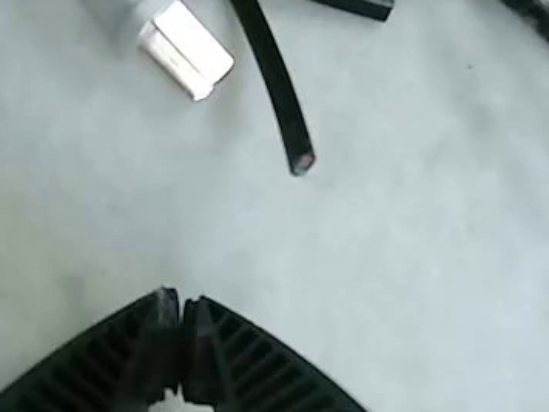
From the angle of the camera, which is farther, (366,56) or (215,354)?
(366,56)

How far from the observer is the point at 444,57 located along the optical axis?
0.15 m

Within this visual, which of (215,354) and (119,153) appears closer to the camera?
(215,354)

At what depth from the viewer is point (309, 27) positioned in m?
0.14

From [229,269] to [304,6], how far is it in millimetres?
57

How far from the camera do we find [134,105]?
14.2cm

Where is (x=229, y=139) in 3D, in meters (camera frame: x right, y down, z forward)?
(-0.009, -0.014, 0.144)

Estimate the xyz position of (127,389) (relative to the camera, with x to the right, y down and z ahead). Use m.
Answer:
(-0.022, 0.028, 0.103)

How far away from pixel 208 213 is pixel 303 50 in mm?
39

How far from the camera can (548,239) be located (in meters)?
0.15

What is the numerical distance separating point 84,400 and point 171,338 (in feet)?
0.08

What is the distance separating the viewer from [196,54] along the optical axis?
143 mm

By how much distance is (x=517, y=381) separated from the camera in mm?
145

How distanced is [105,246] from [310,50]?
59mm

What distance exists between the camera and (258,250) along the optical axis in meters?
0.14

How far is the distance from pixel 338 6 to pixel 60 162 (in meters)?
0.07

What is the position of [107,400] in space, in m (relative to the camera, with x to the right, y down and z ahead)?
(-0.024, 0.028, 0.100)

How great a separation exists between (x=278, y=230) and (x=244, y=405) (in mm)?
48

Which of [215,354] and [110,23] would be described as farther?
[110,23]

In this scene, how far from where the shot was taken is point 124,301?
13.7 cm

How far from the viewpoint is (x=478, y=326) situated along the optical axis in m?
0.14
